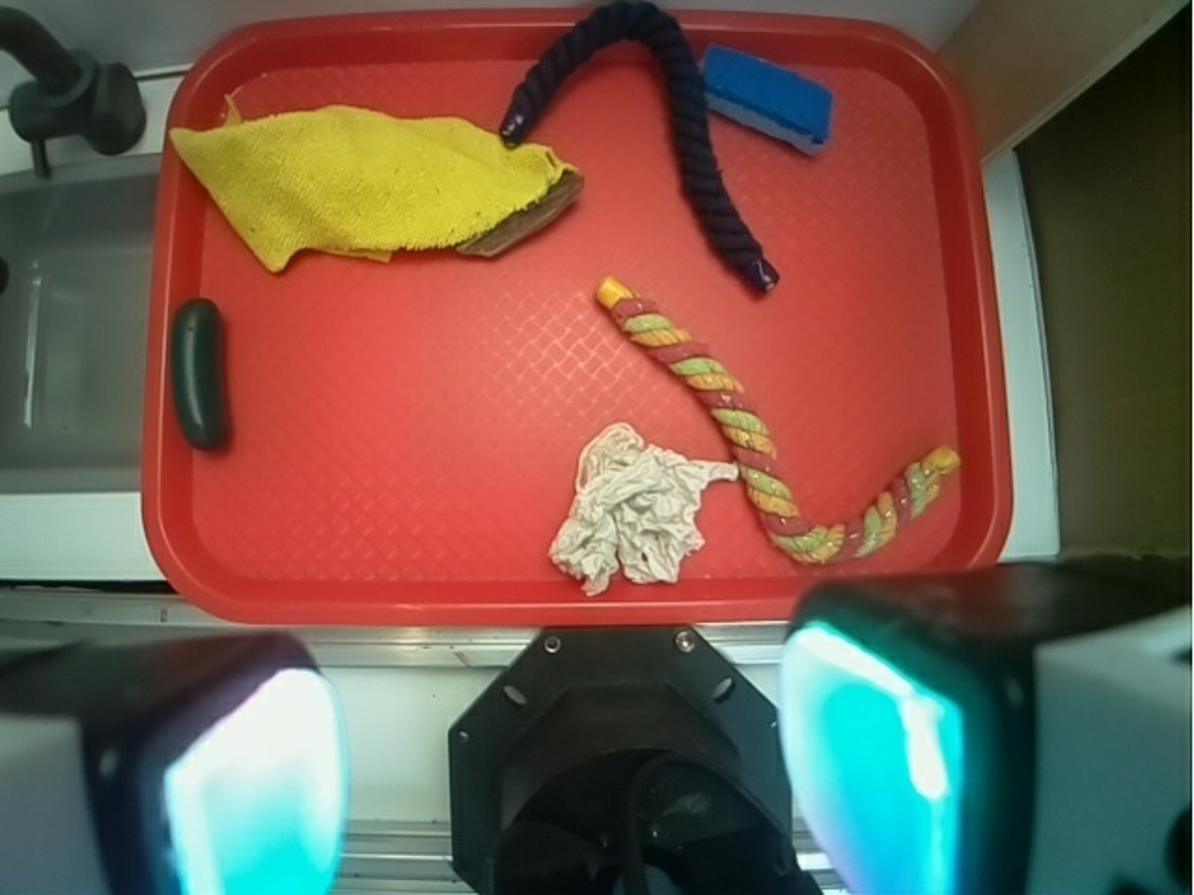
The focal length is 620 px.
the dark green pickle span: 0.067 m
true length of the blue sponge: 0.069 m
spatial distance the yellow cloth seen at (357,183) to the white paper seen at (633,506): 0.185 m
